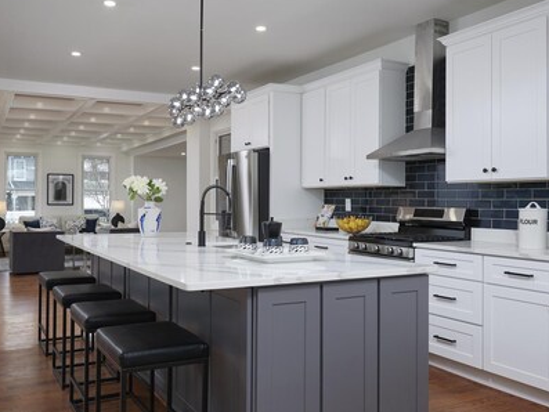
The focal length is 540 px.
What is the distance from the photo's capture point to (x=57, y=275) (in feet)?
13.3

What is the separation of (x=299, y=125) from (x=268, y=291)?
397 centimetres

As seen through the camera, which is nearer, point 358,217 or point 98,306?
point 98,306

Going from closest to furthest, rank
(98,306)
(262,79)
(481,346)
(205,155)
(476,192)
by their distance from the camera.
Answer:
(98,306) < (481,346) < (476,192) < (262,79) < (205,155)

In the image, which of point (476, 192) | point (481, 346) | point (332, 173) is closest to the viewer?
point (481, 346)

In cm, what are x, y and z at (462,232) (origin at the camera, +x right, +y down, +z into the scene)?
(144, 21, 422)

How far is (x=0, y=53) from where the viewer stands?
524 cm

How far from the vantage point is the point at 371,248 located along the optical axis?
4206 millimetres

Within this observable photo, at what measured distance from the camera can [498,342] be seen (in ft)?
10.9

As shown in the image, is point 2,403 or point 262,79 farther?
point 262,79

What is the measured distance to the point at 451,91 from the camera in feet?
13.2

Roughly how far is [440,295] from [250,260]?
173 centimetres

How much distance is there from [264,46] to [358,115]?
1126 mm

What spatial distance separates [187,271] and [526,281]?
2.05 m

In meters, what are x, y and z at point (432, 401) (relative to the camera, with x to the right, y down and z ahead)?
(0.91, 1.13, 3.17)

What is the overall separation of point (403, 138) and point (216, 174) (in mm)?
4089

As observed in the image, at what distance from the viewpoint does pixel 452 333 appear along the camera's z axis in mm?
3630

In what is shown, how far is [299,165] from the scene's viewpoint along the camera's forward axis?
5874mm

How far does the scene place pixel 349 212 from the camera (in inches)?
221

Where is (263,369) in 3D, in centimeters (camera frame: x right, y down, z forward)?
(-4, 62, 206)

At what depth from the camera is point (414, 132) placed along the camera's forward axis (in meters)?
4.41

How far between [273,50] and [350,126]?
42.9 inches

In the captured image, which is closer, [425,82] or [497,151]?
[497,151]
